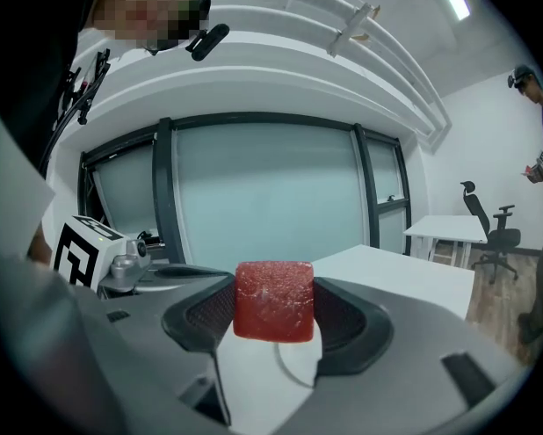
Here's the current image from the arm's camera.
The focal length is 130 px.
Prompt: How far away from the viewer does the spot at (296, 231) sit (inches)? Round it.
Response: approximately 40 in

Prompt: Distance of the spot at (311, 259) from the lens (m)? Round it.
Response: approximately 1.05 m

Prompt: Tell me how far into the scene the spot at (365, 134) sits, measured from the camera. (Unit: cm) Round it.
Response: approximately 107 cm

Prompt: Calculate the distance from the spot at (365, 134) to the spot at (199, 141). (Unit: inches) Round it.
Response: approximately 61 in

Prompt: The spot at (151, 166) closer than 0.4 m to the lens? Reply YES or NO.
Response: NO

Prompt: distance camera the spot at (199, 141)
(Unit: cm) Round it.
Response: approximately 80 cm

